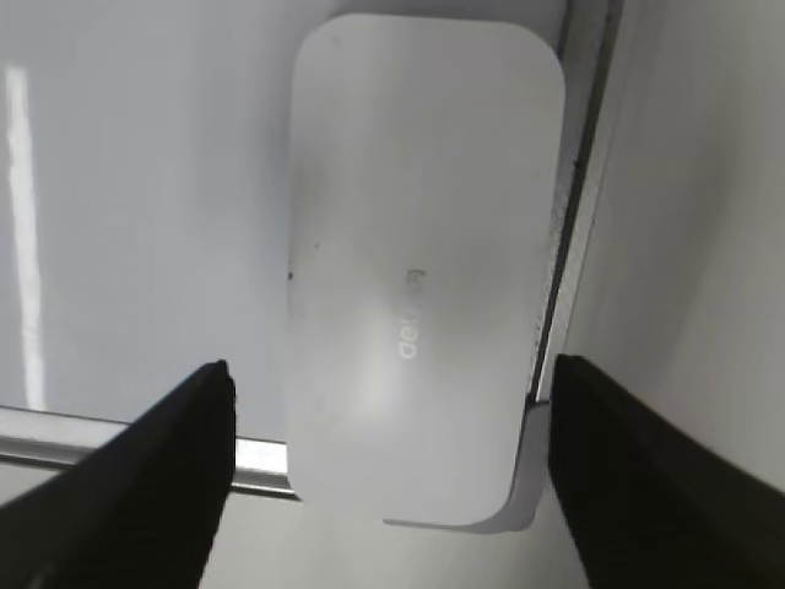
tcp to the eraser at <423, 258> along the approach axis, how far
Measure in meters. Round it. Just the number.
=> 0.04
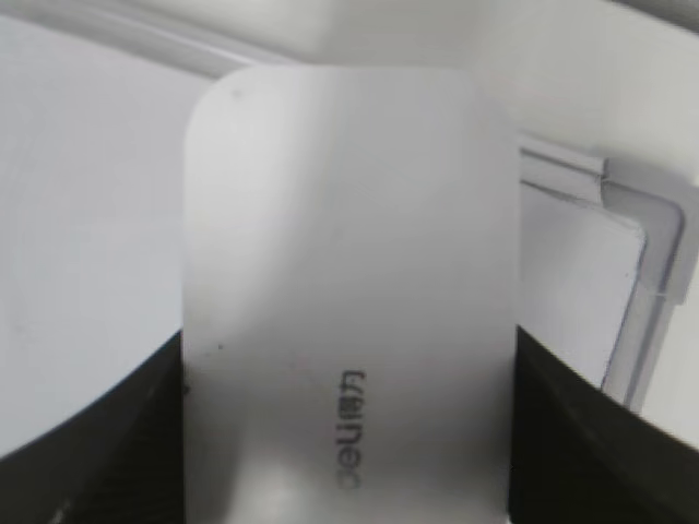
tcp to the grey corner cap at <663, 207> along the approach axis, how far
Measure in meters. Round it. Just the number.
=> 0.11
